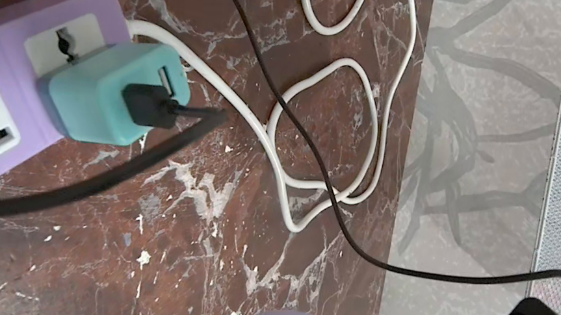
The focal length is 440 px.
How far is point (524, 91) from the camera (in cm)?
70.0
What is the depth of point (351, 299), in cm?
60.2
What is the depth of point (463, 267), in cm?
72.9
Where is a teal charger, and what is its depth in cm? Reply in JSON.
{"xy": [80, 88], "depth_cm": 15.8}
